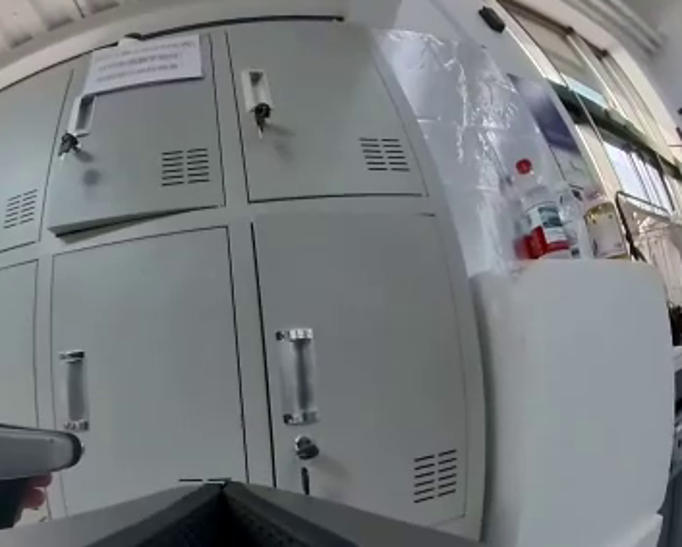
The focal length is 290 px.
pixel column 495, row 420 vs pixel column 250, row 526, which is further away
Format: JSON
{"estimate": "pixel column 495, row 420"}
Is pixel column 501, row 360 more than 700 millimetres from where the picture was taken? Format: JSON
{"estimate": false}
How far into the scene is pixel column 466, row 316, counting from the camera? (in millimeters) Format: JSON
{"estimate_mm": 409}
